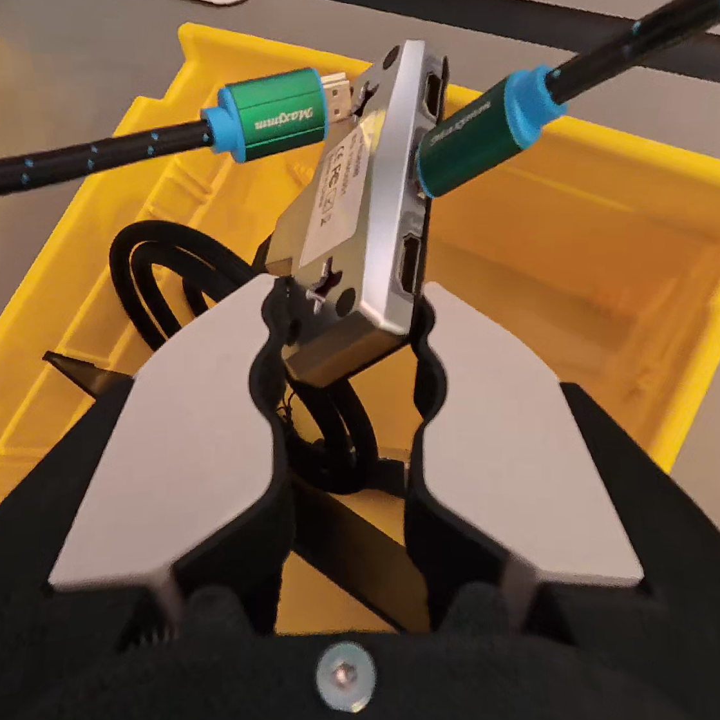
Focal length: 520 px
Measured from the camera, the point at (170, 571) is 2.6 inches away.
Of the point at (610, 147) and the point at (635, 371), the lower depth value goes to the point at (610, 147).
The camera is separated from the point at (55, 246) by 7.6 inches.
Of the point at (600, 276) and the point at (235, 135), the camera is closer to the point at (235, 135).
